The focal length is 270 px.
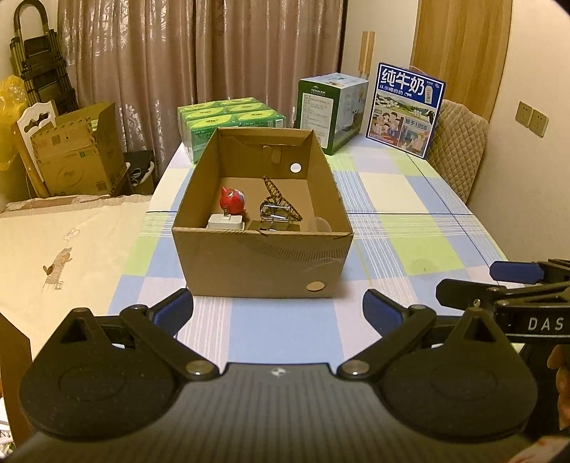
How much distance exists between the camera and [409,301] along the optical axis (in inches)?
14.90

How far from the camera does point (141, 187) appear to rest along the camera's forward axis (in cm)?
149.6

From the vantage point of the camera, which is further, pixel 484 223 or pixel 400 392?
pixel 484 223

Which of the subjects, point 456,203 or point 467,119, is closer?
point 456,203

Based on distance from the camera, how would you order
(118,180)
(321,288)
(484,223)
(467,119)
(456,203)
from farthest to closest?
(118,180) > (484,223) > (467,119) > (456,203) > (321,288)

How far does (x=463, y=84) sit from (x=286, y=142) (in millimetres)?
833

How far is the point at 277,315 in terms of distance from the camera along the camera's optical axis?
35.6cm

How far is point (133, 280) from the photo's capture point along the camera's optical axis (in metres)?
0.378

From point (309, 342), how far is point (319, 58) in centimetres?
165.7

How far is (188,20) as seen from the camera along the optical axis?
3.709 ft

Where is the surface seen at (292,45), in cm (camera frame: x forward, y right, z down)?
(131.0, 8.0, -106.6)

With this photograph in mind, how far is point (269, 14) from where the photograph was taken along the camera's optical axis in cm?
117.9

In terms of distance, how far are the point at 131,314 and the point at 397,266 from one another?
44.3 cm

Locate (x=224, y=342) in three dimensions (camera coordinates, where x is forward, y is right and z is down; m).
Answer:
(0.318, -0.070, 0.152)

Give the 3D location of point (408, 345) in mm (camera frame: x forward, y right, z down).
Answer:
(65, 38, 35)

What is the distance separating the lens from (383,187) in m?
0.636

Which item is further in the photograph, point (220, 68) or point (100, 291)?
point (220, 68)

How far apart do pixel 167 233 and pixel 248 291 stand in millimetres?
212

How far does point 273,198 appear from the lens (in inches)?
21.68

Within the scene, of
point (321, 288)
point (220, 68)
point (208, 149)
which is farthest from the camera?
point (220, 68)

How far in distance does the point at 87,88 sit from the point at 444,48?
6.721 ft

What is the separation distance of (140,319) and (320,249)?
9.81 inches

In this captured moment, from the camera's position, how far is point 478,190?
3.281 ft
